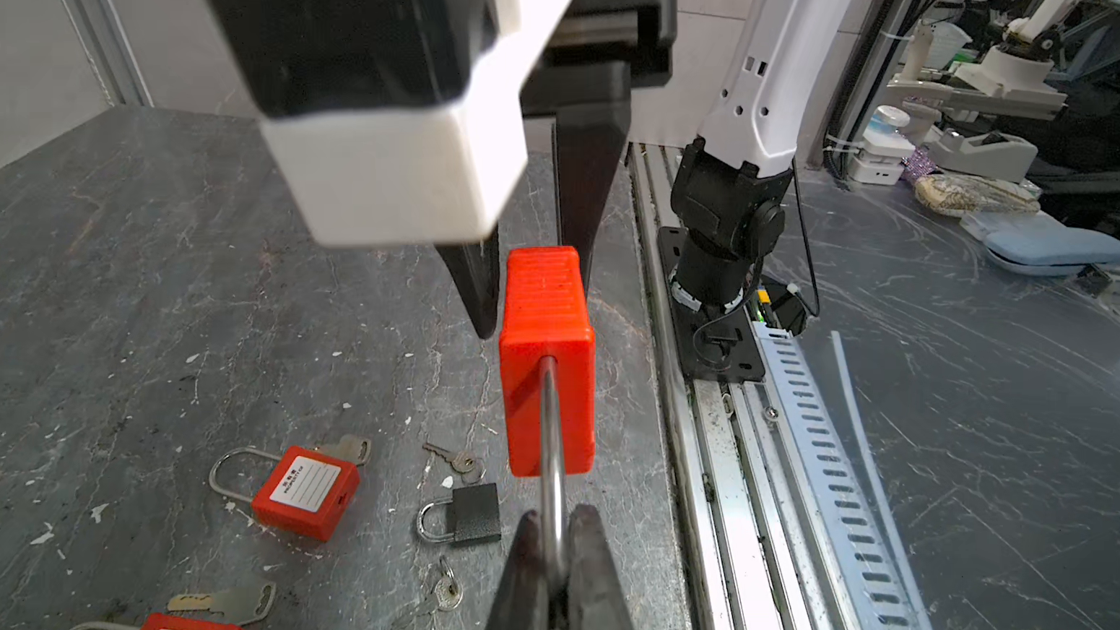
<question>If the dark padlock located at <471, 506> were nudged slightly to the left in the image, would the gap between it and the key located at <245, 602> in the photo shrink?</question>
<answer>yes</answer>
<question>On a mirror-reversed display of this view, which side of the dark padlock located at <471, 506> would the key located at <245, 602> show up on, left or right?</question>
<answer>right</answer>
<question>If this image loads line by line from the top down, which of the red safety padlock located at <303, 497> or the key located at <245, 602> appears on screen first?</question>
<answer>the red safety padlock</answer>
